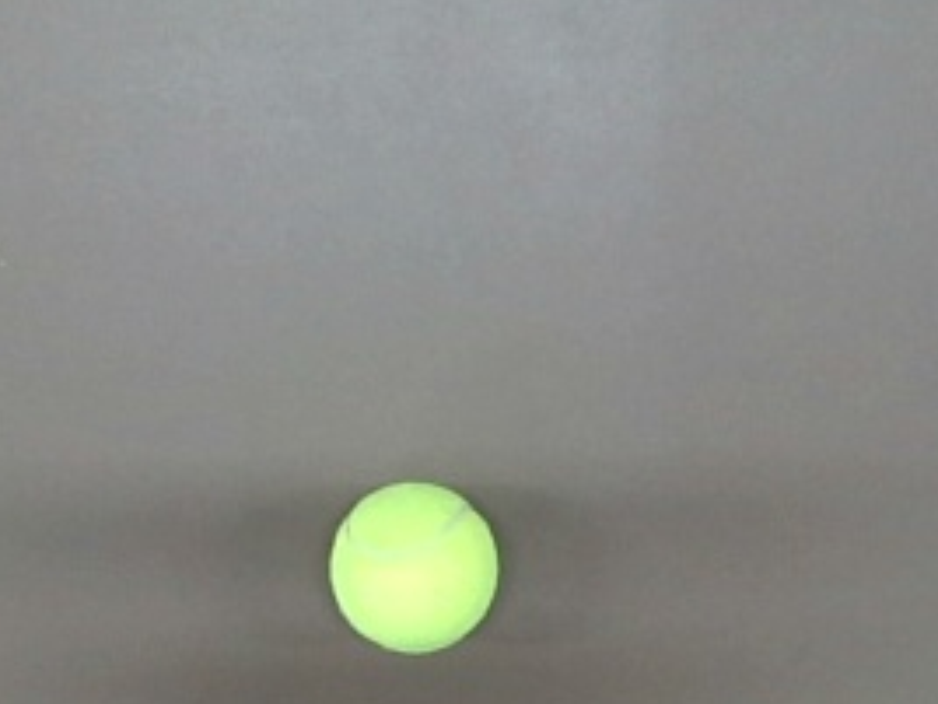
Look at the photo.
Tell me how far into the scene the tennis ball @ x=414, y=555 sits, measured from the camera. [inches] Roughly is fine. 20in
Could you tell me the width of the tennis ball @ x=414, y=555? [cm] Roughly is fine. 6cm
